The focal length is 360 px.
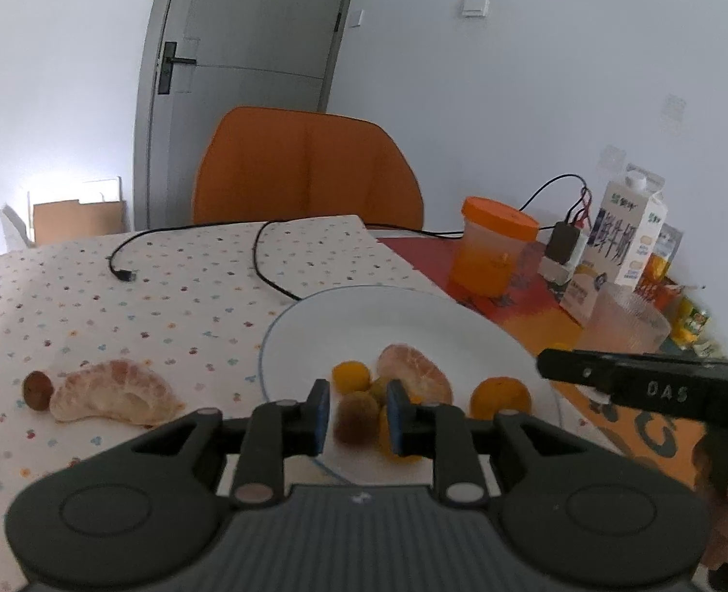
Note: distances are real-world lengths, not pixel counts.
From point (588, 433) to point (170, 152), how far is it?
5.382 ft

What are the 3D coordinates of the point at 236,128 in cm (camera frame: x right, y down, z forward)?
(-22.8, -30.3, 56.9)

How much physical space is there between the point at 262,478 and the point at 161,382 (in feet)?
0.56

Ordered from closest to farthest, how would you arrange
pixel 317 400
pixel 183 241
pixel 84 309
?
pixel 317 400 → pixel 84 309 → pixel 183 241

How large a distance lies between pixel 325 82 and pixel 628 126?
4.488 feet

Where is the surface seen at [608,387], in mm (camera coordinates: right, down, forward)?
(113, 42, 134)

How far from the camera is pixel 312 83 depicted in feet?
4.84

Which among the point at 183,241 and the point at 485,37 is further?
the point at 485,37

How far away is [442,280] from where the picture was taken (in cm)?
45.7

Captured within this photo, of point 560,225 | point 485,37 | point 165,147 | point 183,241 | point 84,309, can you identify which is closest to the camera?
point 84,309

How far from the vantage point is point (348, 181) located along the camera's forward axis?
726 millimetres

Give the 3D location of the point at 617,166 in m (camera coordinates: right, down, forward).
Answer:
(0.559, -0.287, 0.609)

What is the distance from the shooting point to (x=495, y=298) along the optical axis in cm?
44.6

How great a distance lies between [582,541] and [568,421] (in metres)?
0.26

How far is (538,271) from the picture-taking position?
57.2cm

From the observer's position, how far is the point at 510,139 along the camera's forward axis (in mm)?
836

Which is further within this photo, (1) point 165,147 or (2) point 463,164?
(1) point 165,147

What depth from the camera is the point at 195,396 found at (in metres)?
0.21

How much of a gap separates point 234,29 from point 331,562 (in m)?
1.70

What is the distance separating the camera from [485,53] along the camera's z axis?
0.82m

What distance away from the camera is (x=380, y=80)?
48.23 inches

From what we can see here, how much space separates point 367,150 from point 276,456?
2.421ft

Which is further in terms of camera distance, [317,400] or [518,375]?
[518,375]
